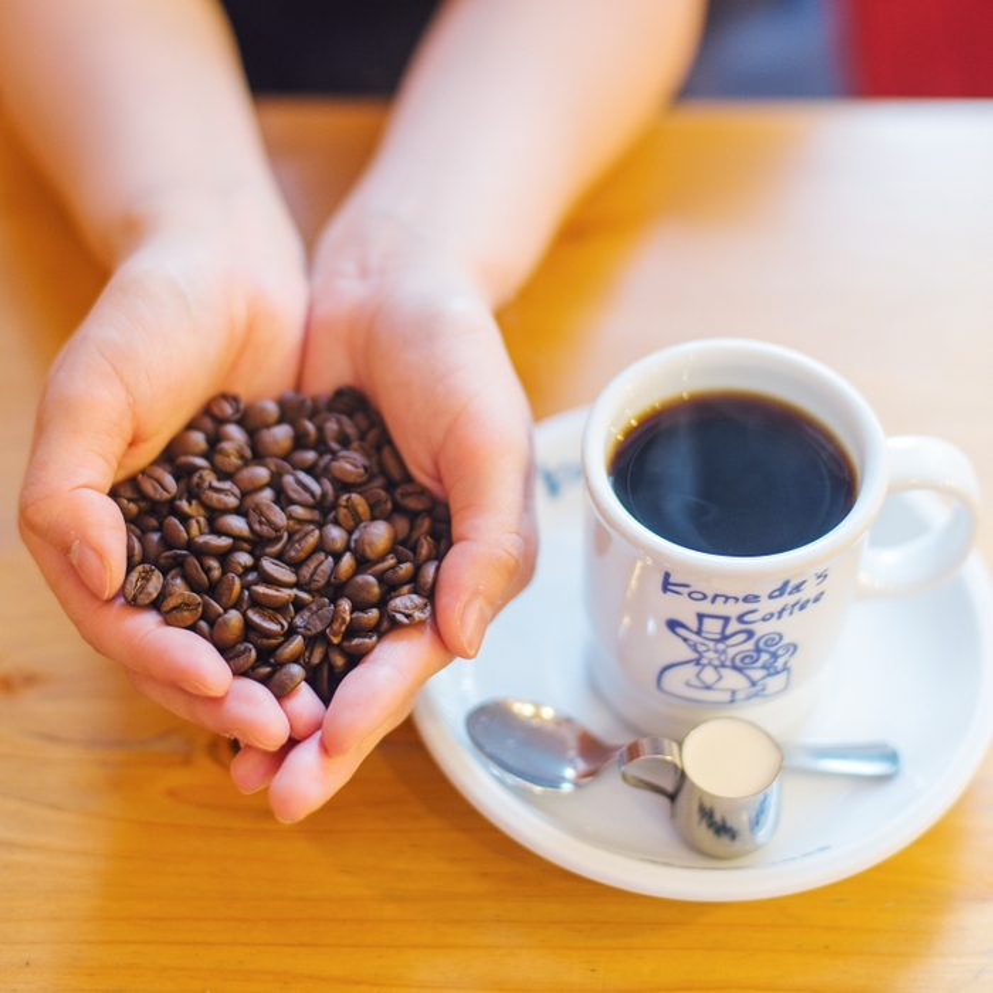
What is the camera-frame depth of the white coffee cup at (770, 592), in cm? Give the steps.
Edges: (770, 343), (772, 733)
Physical size parallel to the image plane ~ 10.7 cm
Size in the image = sqrt((772 - 770)**2 + (733 - 343)**2) = 390 px
Focal length ~ 2020 px
Depth = focal length * physical size / size in the image = 2020 * 10.7 / 390 = 55.4 cm
